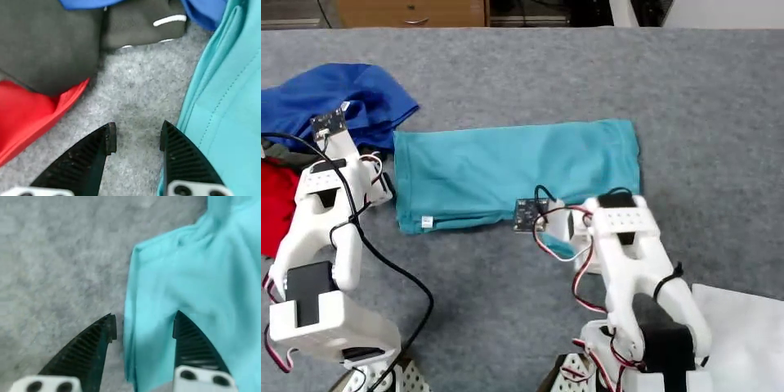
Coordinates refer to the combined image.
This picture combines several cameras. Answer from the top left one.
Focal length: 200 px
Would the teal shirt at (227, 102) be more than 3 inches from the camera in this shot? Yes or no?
Yes.
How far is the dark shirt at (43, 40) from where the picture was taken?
3.2 inches, roughly.
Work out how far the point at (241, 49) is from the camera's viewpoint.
Roughly 4.4 inches from the viewpoint.
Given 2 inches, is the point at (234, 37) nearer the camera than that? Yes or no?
No.
